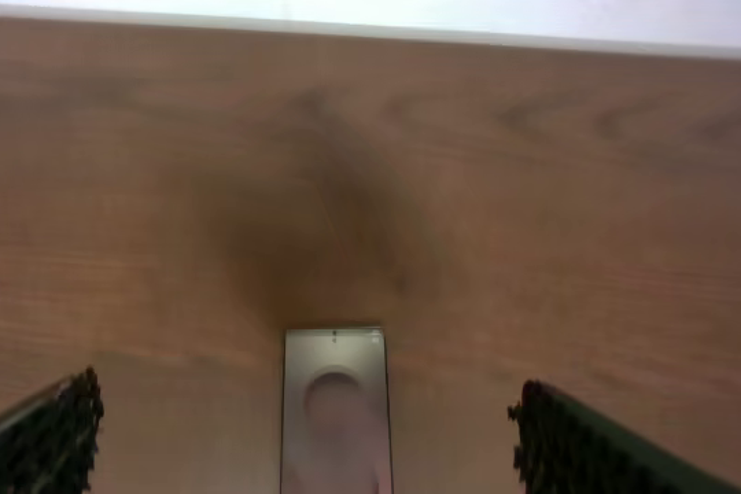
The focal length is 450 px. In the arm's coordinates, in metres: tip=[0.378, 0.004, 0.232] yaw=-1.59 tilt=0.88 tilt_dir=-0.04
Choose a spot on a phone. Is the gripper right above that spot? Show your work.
Phone: at (336, 409)
Spot straight below the gripper: (305, 433)
Gap right in the image ≈ 0.023 m
Gap up in the image ≈ 0.016 m
Image right, in the arm's axes = (cos(yaw), sin(yaw)) = (cos(-1.59), sin(-1.59)) = (-0.019, -1.000)
Image up, in the arm's axes = (-sin(yaw), cos(yaw)) = (1.000, -0.019)
Move = gap right · image right + gap up · image up = 0.023 · (-0.019, -1.000) + 0.016 · (1.000, -0.019) = (0.016, -0.023) m
Goal = tip + move = (0.378, 0.004) + (0.016, -0.023) = (0.394, -0.019) m
Length of the move = √(0.016² + (-0.023)²) = 0.028 m
Lined up (within 0.02 m)? 0.028 ≥ 0.02, so no
